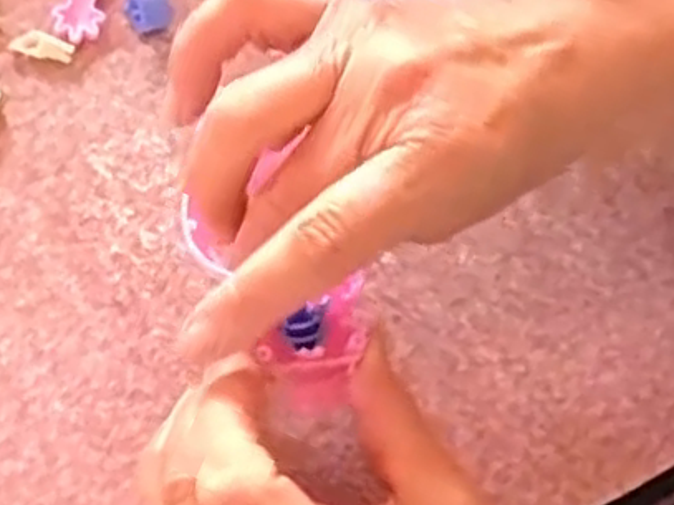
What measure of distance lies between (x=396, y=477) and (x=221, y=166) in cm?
10.2

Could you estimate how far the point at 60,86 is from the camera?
368 millimetres

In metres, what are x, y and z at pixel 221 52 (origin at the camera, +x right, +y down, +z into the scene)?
(-0.031, -0.053, 0.258)

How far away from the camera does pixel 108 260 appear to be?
1.122ft

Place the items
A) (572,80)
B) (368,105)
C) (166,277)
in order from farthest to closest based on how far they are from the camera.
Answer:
(166,277) → (572,80) → (368,105)

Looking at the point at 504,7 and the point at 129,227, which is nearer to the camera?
the point at 504,7

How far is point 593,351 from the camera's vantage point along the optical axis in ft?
1.159

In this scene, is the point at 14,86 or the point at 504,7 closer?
the point at 504,7

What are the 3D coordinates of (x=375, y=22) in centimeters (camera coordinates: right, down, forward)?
(1.0, -6.1, 26.2)

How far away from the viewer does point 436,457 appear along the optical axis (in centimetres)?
28.6

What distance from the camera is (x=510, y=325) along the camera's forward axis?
0.354 meters

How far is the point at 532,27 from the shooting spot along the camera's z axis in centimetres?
27.7

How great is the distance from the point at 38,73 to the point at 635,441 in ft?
0.834

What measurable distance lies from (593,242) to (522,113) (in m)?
0.124

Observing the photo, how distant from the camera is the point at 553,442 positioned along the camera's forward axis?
1.104 ft

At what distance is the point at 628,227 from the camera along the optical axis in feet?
1.220

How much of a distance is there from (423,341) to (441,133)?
4.76 inches

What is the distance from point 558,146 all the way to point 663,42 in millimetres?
45

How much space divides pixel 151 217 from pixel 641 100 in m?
0.169

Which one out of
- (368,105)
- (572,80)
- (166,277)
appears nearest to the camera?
(368,105)

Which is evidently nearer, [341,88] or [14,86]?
[341,88]

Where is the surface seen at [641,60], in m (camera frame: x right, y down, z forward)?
(0.085, -0.054, 0.285)

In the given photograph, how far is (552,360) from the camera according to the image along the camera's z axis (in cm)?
34.8
